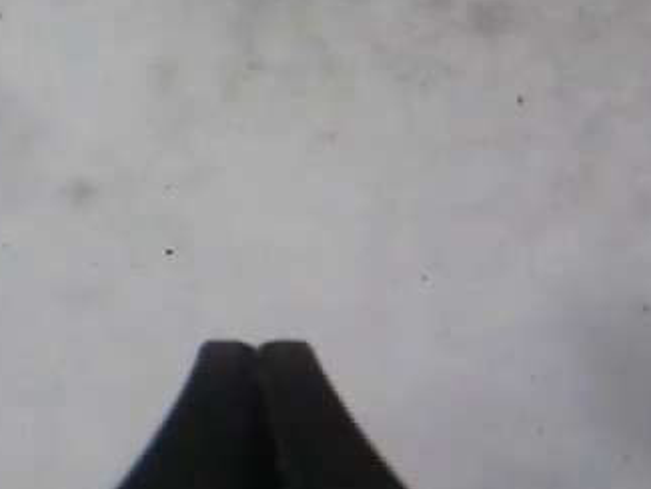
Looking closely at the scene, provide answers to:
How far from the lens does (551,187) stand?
242mm

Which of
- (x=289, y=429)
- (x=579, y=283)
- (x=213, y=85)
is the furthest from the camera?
(x=213, y=85)

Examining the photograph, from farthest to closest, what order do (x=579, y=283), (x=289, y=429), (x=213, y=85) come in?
(x=213, y=85)
(x=579, y=283)
(x=289, y=429)

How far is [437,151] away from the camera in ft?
0.821

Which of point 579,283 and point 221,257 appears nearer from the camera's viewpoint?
point 579,283

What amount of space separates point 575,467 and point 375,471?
0.166 m

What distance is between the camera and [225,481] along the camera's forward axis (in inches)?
3.40

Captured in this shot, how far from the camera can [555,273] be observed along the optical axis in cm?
24.2

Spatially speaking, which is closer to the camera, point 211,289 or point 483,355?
point 483,355

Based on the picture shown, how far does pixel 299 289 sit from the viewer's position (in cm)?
26.5

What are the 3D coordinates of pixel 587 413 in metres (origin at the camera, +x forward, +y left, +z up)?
(0.242, -0.061, -0.039)

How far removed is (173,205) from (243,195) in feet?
0.072

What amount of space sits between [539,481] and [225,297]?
3.63 inches

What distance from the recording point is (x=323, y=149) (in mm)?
261

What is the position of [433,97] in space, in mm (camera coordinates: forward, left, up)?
(250, -28, 38)

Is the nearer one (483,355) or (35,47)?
(483,355)

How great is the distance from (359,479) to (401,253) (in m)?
0.169

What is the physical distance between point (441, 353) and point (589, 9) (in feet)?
0.301

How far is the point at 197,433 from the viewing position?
0.093m

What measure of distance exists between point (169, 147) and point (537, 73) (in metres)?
0.104

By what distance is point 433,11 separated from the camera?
0.249 metres

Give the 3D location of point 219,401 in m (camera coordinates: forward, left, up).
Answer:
(0.099, 0.011, -0.015)

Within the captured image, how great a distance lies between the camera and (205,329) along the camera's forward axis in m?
0.275
